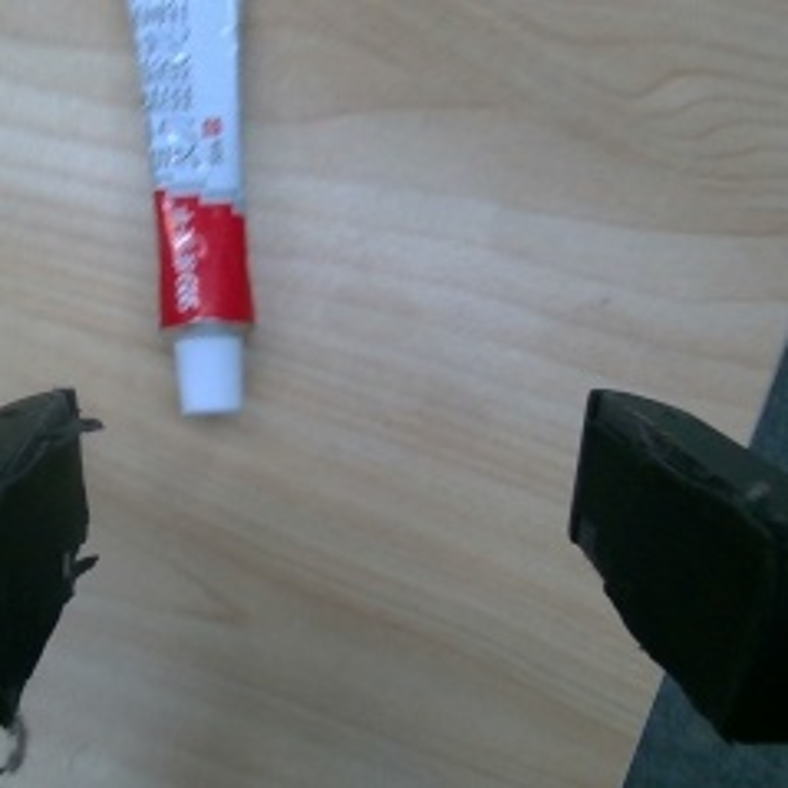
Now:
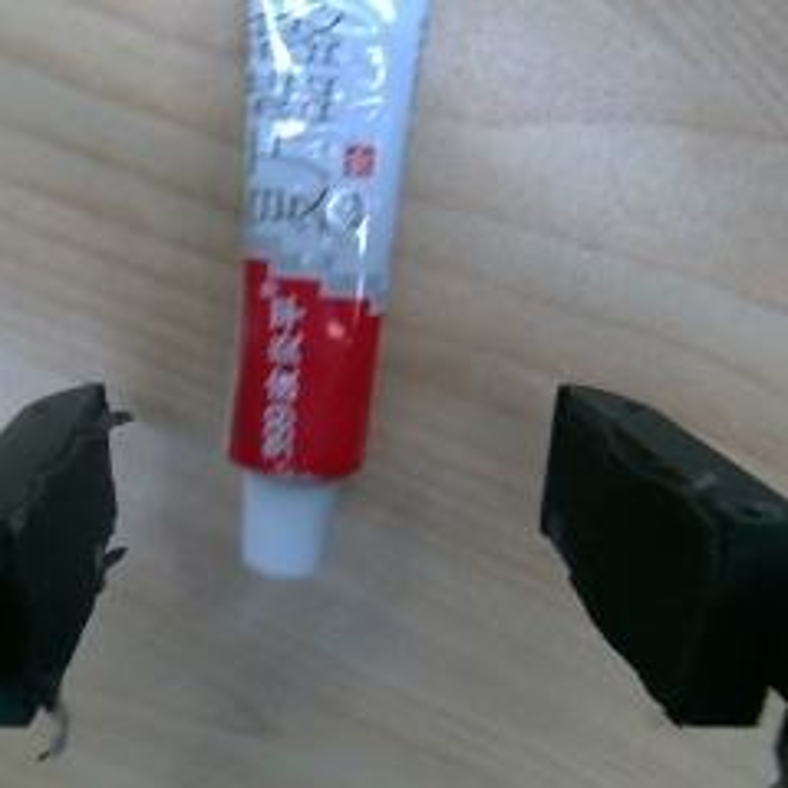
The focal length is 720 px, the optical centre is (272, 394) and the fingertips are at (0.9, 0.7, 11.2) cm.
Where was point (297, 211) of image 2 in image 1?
[179, 158]
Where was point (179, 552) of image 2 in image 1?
[143, 451]
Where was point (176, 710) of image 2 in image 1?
[156, 604]
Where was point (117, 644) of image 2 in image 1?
[100, 543]
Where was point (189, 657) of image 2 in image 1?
[162, 549]
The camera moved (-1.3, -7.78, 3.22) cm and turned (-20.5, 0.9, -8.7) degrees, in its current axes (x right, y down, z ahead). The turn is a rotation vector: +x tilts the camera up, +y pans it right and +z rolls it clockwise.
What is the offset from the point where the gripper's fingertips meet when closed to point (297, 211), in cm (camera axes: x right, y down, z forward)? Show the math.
In image 1: (179, 158)
Lens distortion: small
Corrected for the turn = (179, 158) rotated by (20.5, -0.9, 8.7) degrees = (213, -198)
Shift in y = -198 - 211 = -409 px
Pixels from centre = -198 - 394 = -592 px
Depth = (focal length × move down - pixels from centre × move ahead) / shift = (720 × (-7.78) - (-592) × 3.22) / (-409) = (-5601.6 - (-1906.24)) / (-409) = -3695.36 / (-409) = 9.0 cm
Right of the camera = (x - centre x) × depth / focal length = (297 - 272) × 9.0 / 720 = 0.3 cm
Down from the camera = (y - centre y) × depth / focal length = (211 - 394) × 9.0 / 720 = -2.3 cm
From the fingertips = (right, down, depth) - fingertips = (0.3, -2.3, 9.0) - (0.9, 0.7, 11.2) = (-0.6, -3.0, -2.2) cm
Between the fingers? no
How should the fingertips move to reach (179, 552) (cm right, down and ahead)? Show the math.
In image 1: (143, 451)
Lens distortion: small
Corrected for the turn = (143, 451) rotated by (20.5, -0.9, 8.7) degrees = (138, 166)
Shift in y = 166 - 552 = -386 px
Pixels from centre = 166 - 394 = -228 px
Depth = (focal length × move down - pixels from centre × move ahead) / shift = (720 × (-7.78) - (-228) × 3.22) / (-386) = (-5601.6 - (-734.16)) / (-386) = -4867.44 / (-386) = 12.6 cm
Right of the camera = (x - centre x) × depth / focal length = (179 - 272) × 12.6 / 720 = -1.6 cm
Down from the camera = (y - centre y) × depth / focal length = (552 - 394) × 12.6 / 720 = 2.8 cm
From the fingertips = (right, down, depth) - fingertips = (-1.6, 2.8, 12.6) - (0.9, 0.7, 11.2) = (-2.5, 2.1, 1.4) cm
Between the fingers? no
